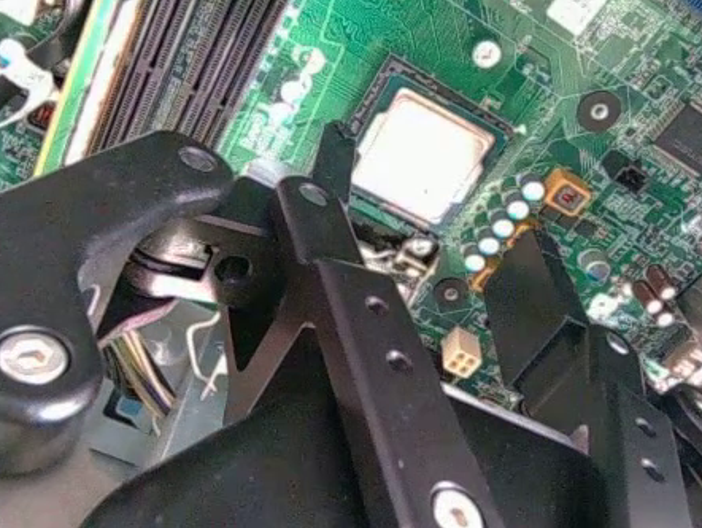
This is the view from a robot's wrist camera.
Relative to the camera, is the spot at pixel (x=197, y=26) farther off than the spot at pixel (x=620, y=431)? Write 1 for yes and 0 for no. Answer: 1
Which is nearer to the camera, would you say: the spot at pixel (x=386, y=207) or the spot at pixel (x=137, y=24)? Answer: The spot at pixel (x=137, y=24)
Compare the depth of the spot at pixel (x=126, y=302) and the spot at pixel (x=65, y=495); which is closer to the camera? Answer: The spot at pixel (x=65, y=495)
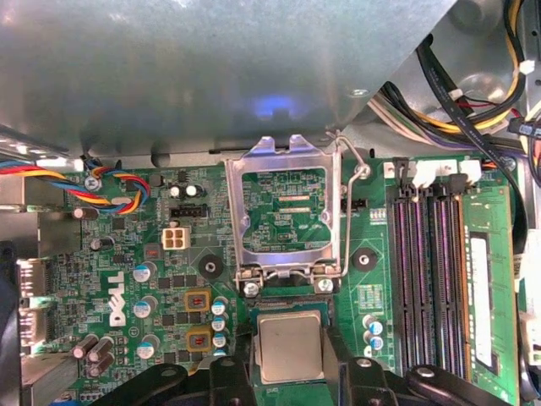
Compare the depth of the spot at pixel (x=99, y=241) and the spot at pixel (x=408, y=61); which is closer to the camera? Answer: The spot at pixel (x=99, y=241)
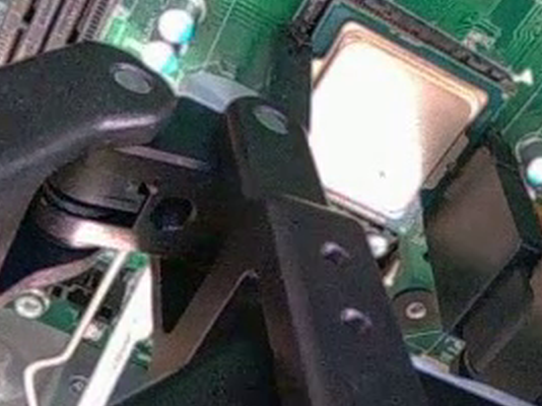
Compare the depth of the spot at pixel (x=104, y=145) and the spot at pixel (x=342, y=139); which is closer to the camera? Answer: The spot at pixel (x=104, y=145)
